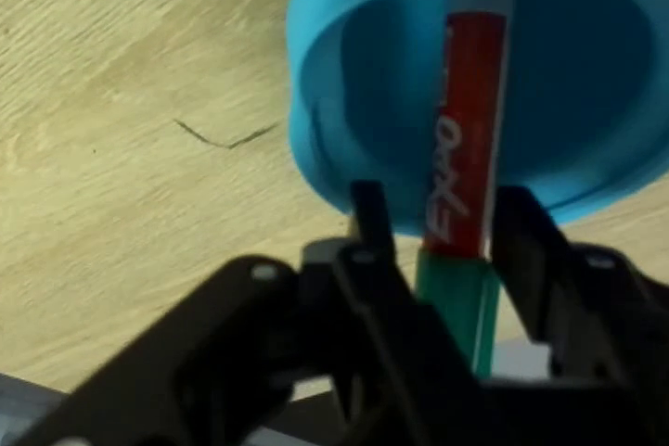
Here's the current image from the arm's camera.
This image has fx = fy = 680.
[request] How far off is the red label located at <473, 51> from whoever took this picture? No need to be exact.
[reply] 16 cm
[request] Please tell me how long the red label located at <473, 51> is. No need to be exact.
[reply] 6 cm
